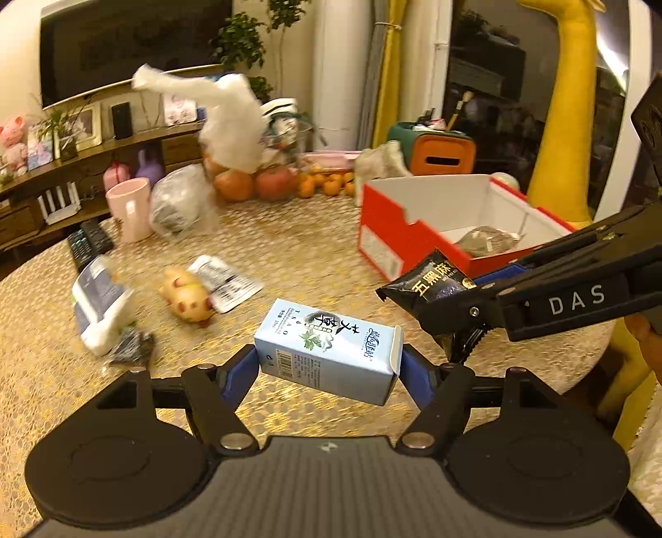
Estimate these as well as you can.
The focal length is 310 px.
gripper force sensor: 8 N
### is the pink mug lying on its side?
no, the pink mug is standing upright.

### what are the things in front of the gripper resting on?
they're on a round table with a shiny gold patterned cover.

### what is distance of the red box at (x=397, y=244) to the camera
Roughly 0.372 m

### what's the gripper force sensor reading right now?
8 N

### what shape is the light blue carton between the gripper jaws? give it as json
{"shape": "rectangular box"}

